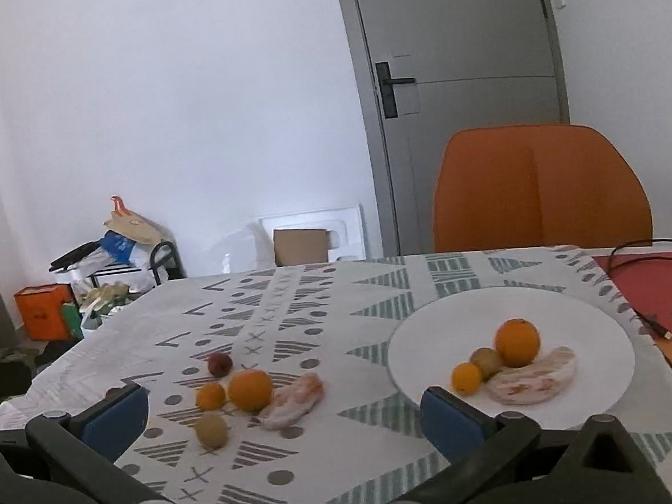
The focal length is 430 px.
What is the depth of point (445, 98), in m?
1.51
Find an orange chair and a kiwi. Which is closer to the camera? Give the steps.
Orange chair: at (541, 190), depth ≈ 73.5 cm
Kiwi: at (211, 429), depth ≈ 31.7 cm
Comparison: 31.7 < 73.5
Closer: kiwi
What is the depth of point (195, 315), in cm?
56.4
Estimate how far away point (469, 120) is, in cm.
151.5
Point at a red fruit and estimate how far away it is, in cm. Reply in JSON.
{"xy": [219, 364], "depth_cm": 41.1}
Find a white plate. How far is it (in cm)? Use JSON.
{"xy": [599, 342], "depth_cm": 27.8}
